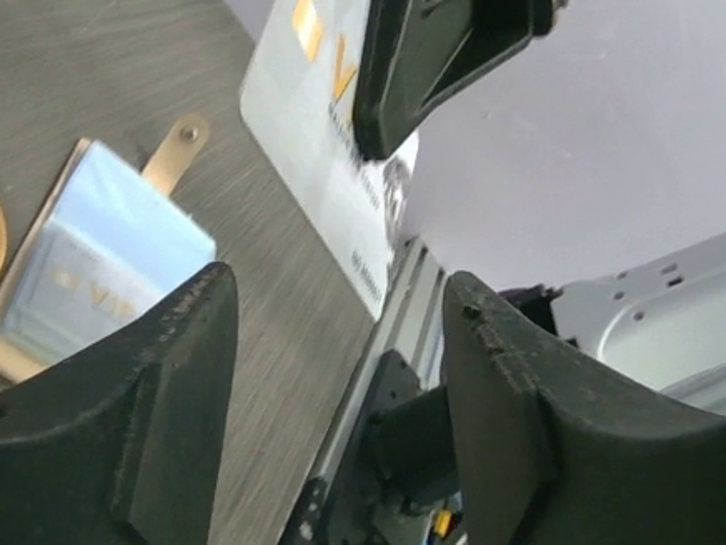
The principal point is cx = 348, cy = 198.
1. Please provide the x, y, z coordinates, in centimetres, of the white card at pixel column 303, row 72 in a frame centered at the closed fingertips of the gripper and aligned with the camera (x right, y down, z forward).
[-0.6, -4.0, -2.4]
